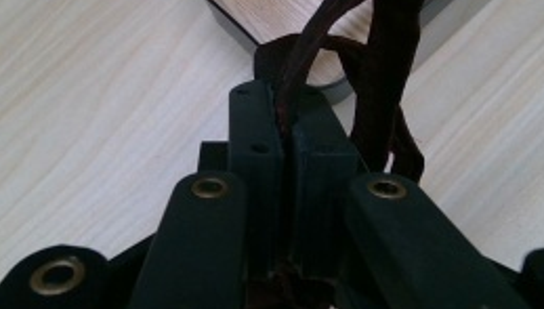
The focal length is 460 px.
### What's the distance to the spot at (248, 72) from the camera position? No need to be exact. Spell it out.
Twenty-four centimetres.

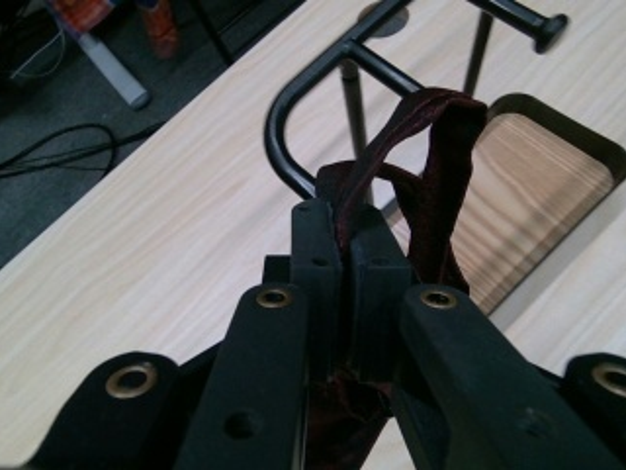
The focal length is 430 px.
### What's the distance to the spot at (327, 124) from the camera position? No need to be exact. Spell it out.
Thirty-eight centimetres.

